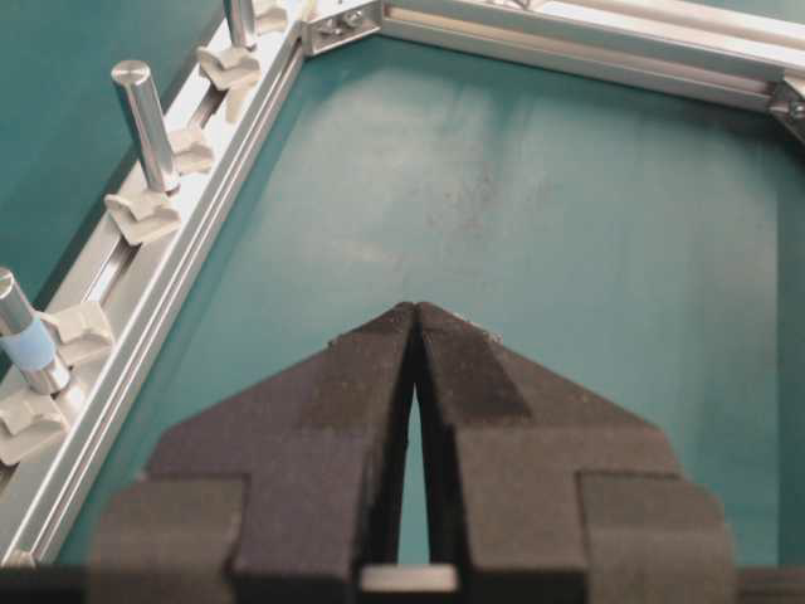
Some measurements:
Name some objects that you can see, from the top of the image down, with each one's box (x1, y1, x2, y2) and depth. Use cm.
1. aluminum profile frame: [0, 0, 805, 565], 33.7 cm
2. white plastic holder: [196, 47, 260, 123], 31.2 cm
3. silver metal rod: [112, 60, 179, 193], 24.4 cm
4. white plastic holder: [104, 126, 214, 245], 27.2 cm
5. silver metal rod: [0, 267, 70, 395], 21.9 cm
6. white plastic holder: [0, 301, 114, 466], 23.0 cm

